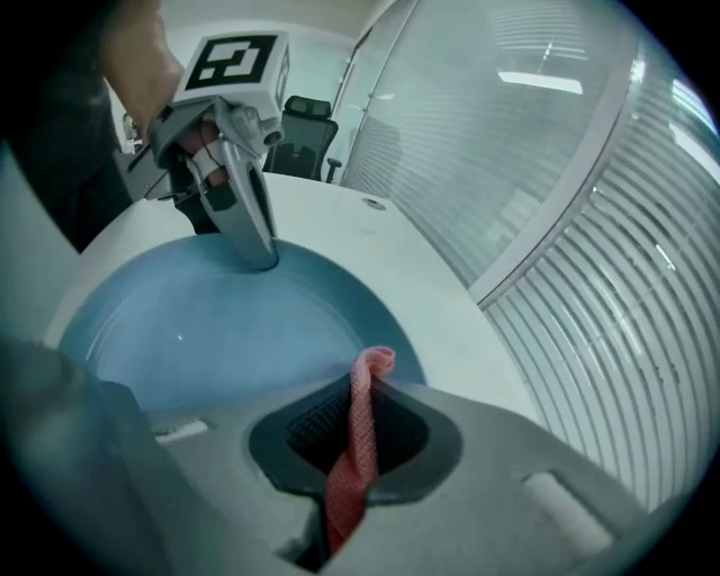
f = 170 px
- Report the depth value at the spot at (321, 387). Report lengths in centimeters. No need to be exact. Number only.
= 8
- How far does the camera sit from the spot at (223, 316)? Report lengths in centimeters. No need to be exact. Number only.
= 11
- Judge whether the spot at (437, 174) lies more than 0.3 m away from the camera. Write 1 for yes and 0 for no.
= 1
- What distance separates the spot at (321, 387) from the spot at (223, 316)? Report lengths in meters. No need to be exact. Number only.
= 0.09
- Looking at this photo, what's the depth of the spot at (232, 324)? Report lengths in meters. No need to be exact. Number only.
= 0.11
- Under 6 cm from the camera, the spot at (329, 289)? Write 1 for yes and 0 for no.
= 0
